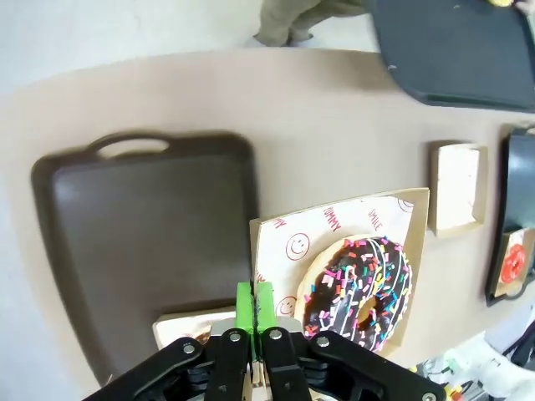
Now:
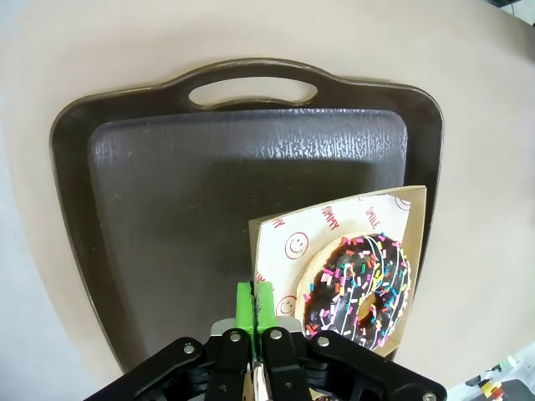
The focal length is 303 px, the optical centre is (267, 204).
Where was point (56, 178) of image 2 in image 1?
[32, 201]
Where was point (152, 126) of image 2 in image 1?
[83, 171]
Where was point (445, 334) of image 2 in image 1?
hidden
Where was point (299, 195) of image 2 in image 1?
[168, 207]
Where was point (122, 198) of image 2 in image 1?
[69, 213]
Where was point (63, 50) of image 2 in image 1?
[35, 126]
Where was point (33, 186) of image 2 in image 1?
[19, 207]
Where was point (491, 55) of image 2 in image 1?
[319, 90]
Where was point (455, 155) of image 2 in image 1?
[287, 172]
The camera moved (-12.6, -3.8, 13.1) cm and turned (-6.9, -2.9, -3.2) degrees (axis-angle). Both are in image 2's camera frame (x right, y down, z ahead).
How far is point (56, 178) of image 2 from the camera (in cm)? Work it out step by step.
Same point in image 1: (32, 201)
Lens distortion: too large to triangulate
Depth by eye ≈ 17.6 cm
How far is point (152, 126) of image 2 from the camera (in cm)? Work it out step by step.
Same point in image 1: (83, 171)
Lens distortion: too large to triangulate
Depth by eye ≈ 19.8 cm
